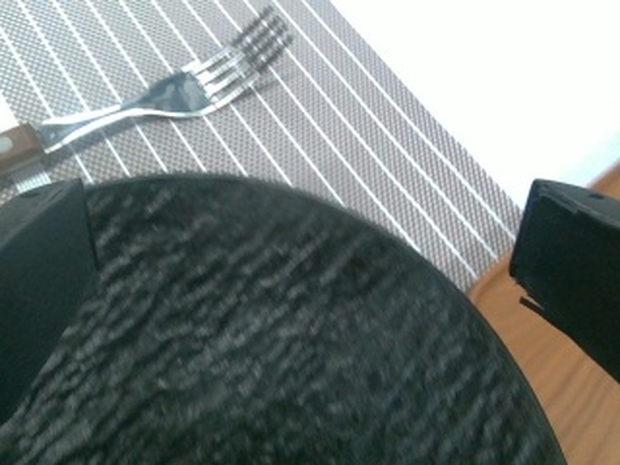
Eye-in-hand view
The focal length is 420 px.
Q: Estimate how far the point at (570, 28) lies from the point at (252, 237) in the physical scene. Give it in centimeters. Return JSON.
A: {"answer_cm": 20.2}
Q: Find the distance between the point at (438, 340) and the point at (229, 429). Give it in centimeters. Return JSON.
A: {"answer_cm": 6.8}
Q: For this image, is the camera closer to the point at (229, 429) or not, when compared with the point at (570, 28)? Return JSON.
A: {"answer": true}
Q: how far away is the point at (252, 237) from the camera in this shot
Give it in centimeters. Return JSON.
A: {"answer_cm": 13.4}
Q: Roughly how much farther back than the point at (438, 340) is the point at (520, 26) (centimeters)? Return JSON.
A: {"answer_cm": 8.5}
